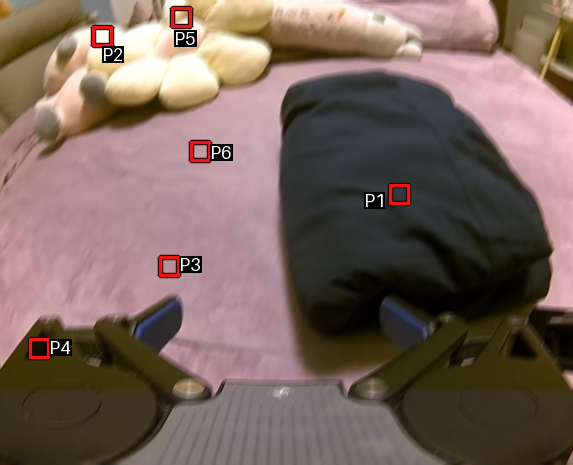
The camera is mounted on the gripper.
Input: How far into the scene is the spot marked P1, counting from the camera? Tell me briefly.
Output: About 22.2 centimetres.
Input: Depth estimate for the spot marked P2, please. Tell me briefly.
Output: About 67.1 centimetres.
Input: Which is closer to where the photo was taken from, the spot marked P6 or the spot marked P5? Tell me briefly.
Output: The spot marked P6, I think.
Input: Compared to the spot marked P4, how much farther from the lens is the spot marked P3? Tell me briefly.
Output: 27.6 centimetres farther.
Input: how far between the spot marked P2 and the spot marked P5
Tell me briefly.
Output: The distance is about 25.7 centimetres.
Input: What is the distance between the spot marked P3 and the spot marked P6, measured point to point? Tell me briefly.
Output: Estimated: 23.8 centimetres.
